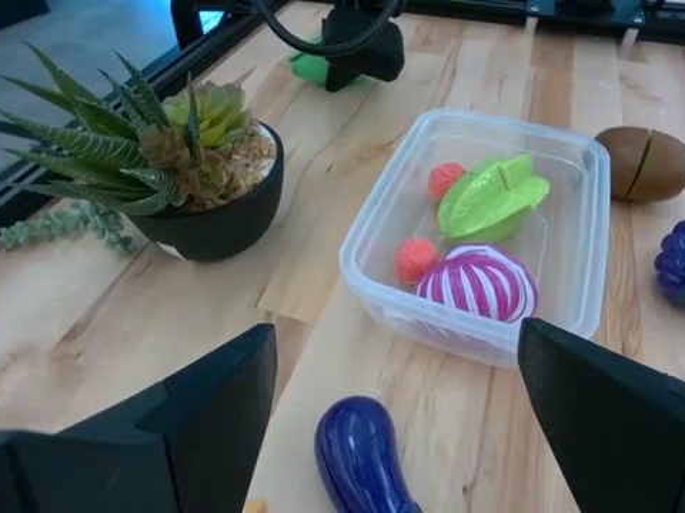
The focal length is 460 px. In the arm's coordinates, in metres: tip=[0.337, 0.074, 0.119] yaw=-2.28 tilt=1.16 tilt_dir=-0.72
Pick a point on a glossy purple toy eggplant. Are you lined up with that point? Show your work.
Glossy purple toy eggplant: at (356, 433)
Where the gripper would land if it went straight down: (376, 496)
Error right in the image ≈ -0.007 m
Error up in the image ≈ 0.023 m
Image right, in the arm's axes = (cos(yaw), sin(yaw)) = (cos(-2.28), sin(-2.28)) = (-0.651, -0.759)
Image up, in the arm's axes = (-sin(yaw), cos(yaw)) = (0.759, -0.651)
Move = error right × image right + error up × image up = -0.007 × (-0.651, -0.759) + 0.023 × (0.759, -0.651) = (0.022, -0.010) m
Target = tip + move = (0.337, 0.074) + (0.022, -0.010) = (0.359, 0.064) m
Distance to move = √(0.022² + (-0.010)²) = 0.024 m
Lined up (within 0.02 m)? 0.024 ≥ 0.02, so no
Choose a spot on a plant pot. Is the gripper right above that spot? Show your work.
Plant pot: at (207, 235)
Where the gripper would land if it went straight down: (376, 496)
Error right in the image ≈ -0.091 m
Error up in the image ≈ 0.132 m
Image right, in the arm's axes = (cos(yaw), sin(yaw)) = (cos(-2.28), sin(-2.28)) = (-0.651, -0.759)
Image up, in the arm's axes = (-sin(yaw), cos(yaw)) = (0.759, -0.651)
Move = error right × image right + error up × image up = -0.091 × (-0.651, -0.759) + 0.132 × (0.759, -0.651) = (0.159, -0.017) m
Target = tip + move = (0.337, 0.074) + (0.159, -0.017) = (0.496, 0.057) m
Distance to move = √(0.159² + (-0.017)²) = 0.160 m
Lined up (within 0.02 m)? 0.160 ≥ 0.02, so no
